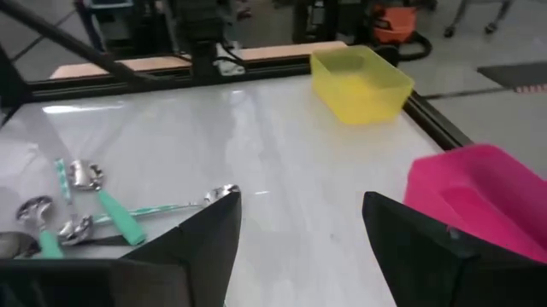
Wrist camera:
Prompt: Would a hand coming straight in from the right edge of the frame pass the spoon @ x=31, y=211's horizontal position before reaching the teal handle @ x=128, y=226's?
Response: No.

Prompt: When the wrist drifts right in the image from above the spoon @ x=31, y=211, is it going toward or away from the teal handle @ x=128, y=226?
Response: Toward.

